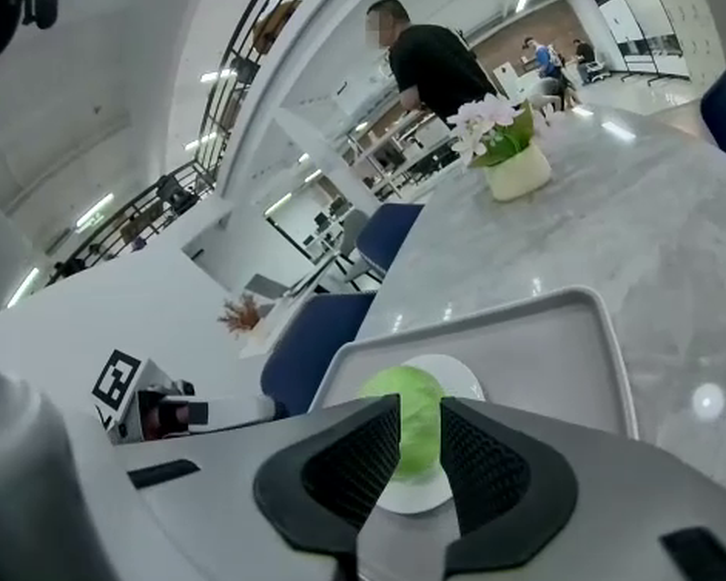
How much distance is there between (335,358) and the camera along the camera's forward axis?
16.10 inches

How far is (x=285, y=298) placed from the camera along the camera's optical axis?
1.406 meters

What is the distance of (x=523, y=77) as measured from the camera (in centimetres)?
274.3

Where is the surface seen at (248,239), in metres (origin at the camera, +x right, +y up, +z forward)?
(-2.390, 1.028, 4.738)

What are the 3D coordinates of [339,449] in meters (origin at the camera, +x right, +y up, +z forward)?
(-0.010, -0.053, 0.071)

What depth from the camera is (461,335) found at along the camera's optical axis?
0.244 metres

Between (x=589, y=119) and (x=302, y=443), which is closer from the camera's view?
(x=302, y=443)

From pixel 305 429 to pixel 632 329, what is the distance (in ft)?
0.770

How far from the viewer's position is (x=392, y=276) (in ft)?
1.804

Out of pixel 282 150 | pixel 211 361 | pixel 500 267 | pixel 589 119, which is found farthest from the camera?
pixel 282 150

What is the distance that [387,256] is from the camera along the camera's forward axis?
71.5cm

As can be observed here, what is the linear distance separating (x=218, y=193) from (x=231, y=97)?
167.1 centimetres

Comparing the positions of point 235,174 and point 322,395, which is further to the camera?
point 235,174

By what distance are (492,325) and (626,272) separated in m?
0.152

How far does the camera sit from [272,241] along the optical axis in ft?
16.701

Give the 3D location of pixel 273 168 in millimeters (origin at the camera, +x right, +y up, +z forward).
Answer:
(-1877, 2406, 4401)

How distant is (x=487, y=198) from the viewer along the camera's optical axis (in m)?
0.456

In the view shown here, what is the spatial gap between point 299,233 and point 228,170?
2.159m

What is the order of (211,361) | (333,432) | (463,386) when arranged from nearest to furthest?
(333,432) → (463,386) → (211,361)

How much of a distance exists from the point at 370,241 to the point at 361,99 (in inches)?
88.27

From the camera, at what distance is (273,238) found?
16.810ft

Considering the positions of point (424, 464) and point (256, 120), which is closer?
point (424, 464)

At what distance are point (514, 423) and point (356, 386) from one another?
0.954 feet
